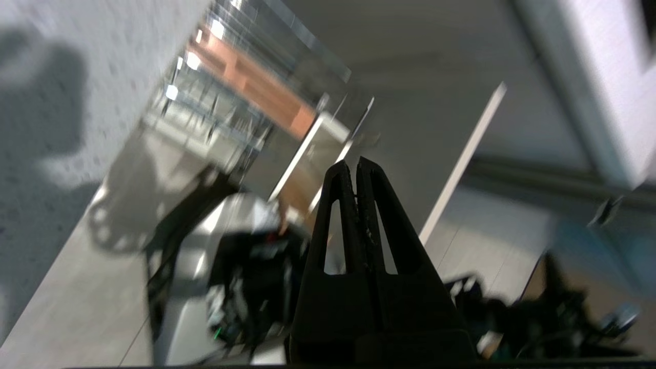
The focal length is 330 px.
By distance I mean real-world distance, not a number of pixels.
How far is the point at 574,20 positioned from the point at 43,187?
0.469 m

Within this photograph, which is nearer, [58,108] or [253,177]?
[58,108]

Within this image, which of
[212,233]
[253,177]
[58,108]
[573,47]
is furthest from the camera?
[212,233]

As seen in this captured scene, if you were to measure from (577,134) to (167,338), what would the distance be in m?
0.942

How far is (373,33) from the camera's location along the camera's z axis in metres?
0.536

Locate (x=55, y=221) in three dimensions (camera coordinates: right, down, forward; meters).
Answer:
(-0.127, 0.016, 0.155)

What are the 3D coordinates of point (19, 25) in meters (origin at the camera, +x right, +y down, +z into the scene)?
(-0.121, -0.064, 0.131)

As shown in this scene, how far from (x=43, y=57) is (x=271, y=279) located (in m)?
0.869

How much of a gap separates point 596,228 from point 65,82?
0.805 metres

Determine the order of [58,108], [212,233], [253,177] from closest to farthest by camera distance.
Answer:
[58,108], [253,177], [212,233]

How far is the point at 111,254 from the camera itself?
912 millimetres

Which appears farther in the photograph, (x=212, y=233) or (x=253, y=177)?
(x=212, y=233)

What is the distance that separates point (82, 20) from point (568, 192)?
80.5 centimetres

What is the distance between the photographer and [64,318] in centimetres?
88.8

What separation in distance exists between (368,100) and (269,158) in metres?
0.200

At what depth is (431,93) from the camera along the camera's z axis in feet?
1.615

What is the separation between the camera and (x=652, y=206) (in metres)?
0.540

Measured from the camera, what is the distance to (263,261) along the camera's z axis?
3.028 ft

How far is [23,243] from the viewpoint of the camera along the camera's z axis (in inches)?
5.98

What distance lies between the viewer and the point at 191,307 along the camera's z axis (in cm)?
80.3

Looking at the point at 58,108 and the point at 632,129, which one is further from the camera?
the point at 632,129

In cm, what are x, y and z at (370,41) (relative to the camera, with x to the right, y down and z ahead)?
(7.5, -24.8, 56.0)

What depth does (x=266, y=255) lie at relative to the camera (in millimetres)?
916
